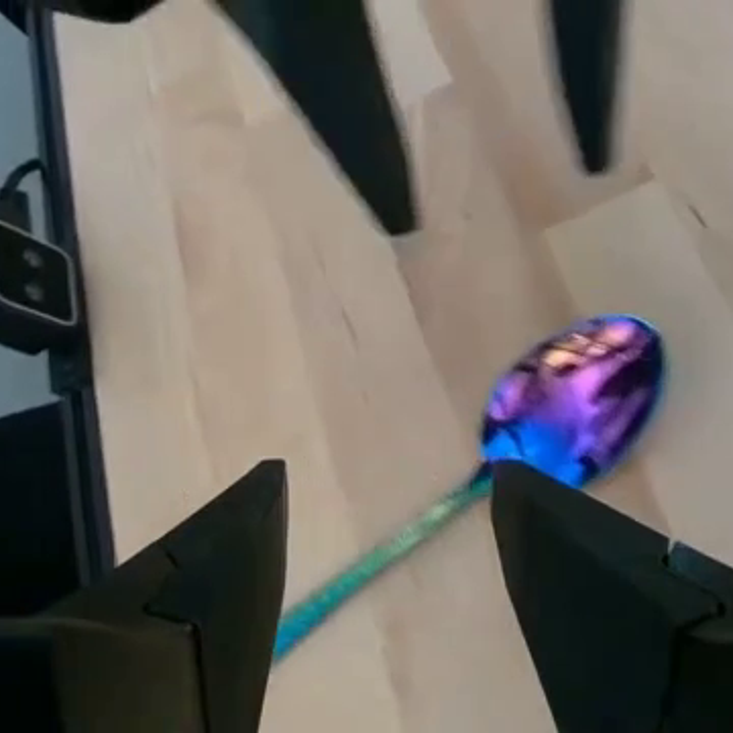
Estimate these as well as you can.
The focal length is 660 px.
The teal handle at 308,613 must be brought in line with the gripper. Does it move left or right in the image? right
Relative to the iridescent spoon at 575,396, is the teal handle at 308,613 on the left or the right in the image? left
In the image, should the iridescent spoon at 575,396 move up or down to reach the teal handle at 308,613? down
